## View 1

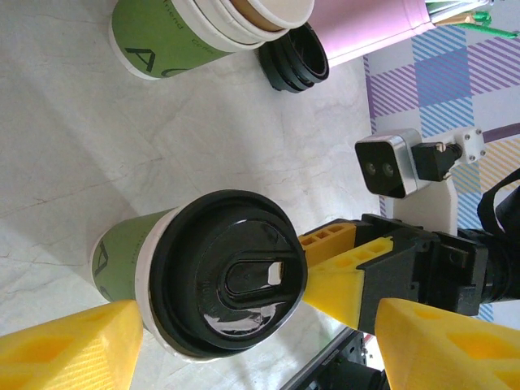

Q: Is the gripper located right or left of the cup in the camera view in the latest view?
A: right
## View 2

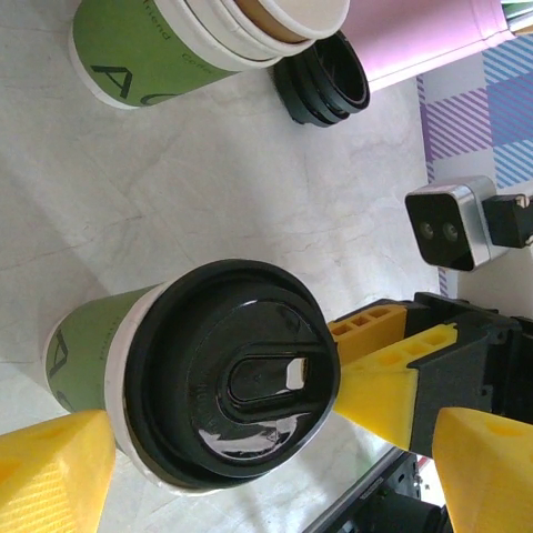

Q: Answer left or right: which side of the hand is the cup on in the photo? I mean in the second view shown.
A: left
